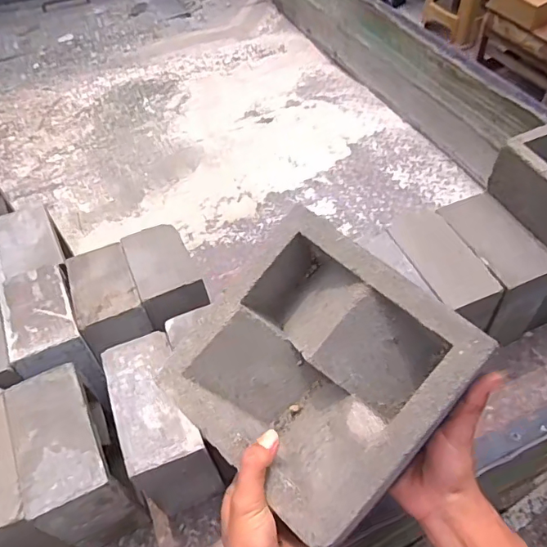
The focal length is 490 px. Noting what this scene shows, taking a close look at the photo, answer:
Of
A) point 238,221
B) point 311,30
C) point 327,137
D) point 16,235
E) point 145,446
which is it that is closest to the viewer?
point 145,446

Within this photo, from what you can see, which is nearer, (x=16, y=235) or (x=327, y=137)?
(x=16, y=235)

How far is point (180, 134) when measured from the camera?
4.710 ft

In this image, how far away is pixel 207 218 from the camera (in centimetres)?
122.2

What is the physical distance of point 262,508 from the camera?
1.132 ft

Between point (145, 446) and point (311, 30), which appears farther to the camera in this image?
point (311, 30)

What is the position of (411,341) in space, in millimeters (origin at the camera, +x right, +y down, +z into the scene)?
(114, 57, 395)

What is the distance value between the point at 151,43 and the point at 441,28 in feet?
5.14

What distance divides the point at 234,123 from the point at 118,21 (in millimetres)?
771

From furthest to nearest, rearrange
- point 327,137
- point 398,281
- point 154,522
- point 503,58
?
point 503,58 → point 327,137 → point 154,522 → point 398,281

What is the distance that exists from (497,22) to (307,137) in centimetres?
143.3

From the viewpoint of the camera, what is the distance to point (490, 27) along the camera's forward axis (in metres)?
2.29

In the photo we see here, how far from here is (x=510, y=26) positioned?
216.6 centimetres

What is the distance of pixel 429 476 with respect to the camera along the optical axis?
38.8cm

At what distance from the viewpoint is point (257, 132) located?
4.571 feet

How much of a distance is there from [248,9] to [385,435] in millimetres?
1895

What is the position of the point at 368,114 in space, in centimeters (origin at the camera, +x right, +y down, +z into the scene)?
(27.4, -44.5, 143.5)

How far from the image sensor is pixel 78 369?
29.61 inches

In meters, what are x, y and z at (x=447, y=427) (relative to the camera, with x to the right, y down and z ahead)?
(0.142, 0.126, 0.384)

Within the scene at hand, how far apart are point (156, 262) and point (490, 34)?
2.19m

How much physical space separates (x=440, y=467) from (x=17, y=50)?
194.9 centimetres

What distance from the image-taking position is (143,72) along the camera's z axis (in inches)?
64.77

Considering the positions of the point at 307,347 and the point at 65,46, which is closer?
the point at 307,347
